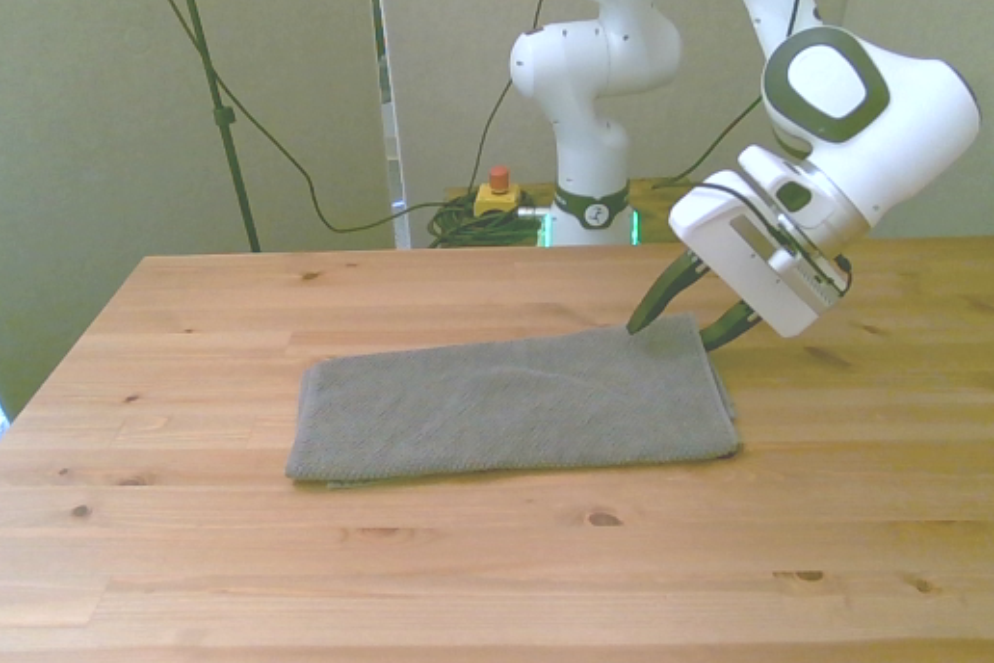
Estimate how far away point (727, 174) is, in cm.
66.6
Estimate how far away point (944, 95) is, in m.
0.616
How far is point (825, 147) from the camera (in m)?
0.661
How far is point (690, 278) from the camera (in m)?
0.704
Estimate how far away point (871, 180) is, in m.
0.640
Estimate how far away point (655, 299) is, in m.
0.713
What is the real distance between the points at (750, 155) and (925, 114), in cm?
13.8
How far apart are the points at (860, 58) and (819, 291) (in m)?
0.218
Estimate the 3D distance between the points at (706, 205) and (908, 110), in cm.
17.8
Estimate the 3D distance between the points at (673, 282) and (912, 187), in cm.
21.3
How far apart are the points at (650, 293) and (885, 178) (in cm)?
22.2
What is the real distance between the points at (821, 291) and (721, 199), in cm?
16.6
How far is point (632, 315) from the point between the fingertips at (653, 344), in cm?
4.6
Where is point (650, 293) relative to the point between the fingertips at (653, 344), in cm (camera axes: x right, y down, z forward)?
-1.2, -5.0, -3.4
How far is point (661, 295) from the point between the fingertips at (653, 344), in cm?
6.8
